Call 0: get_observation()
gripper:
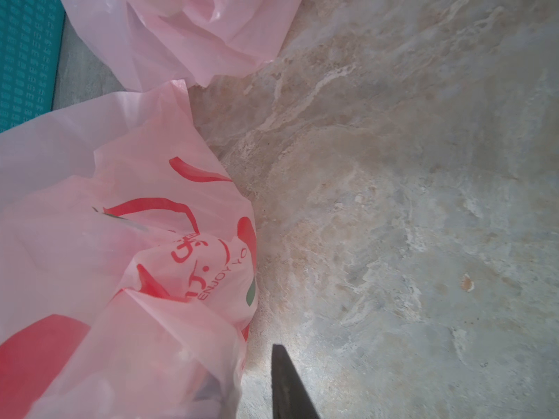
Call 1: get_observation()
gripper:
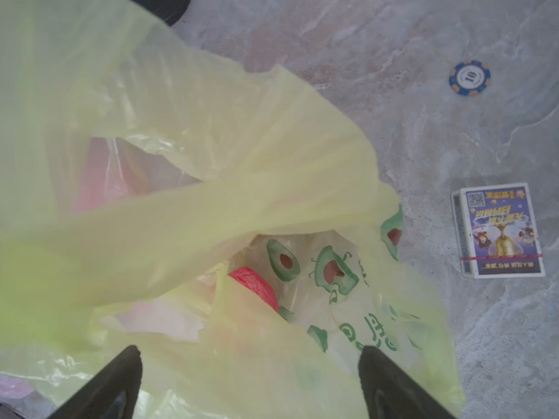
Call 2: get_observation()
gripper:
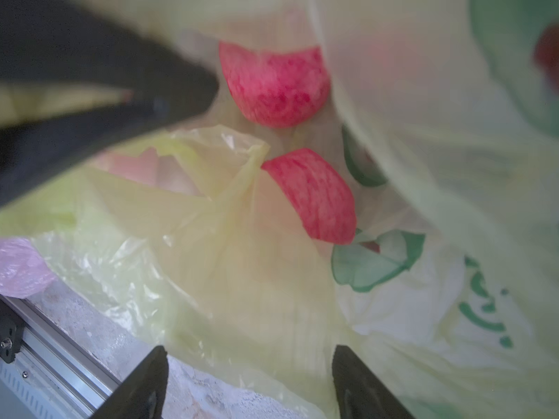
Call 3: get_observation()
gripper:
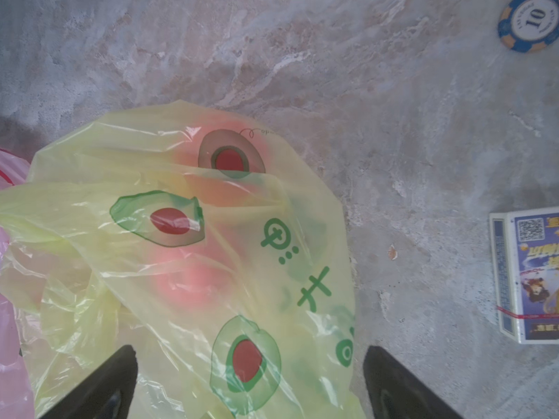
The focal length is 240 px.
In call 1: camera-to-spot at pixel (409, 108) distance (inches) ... 12.7
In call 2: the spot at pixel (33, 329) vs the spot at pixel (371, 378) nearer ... spot at pixel (371, 378)
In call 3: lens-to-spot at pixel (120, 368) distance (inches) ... 2.9
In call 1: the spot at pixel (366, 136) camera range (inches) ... 12.6
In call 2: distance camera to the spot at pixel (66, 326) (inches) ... 11.0
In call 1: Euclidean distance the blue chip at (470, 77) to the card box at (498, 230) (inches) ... 7.0
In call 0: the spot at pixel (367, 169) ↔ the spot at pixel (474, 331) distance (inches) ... 5.3
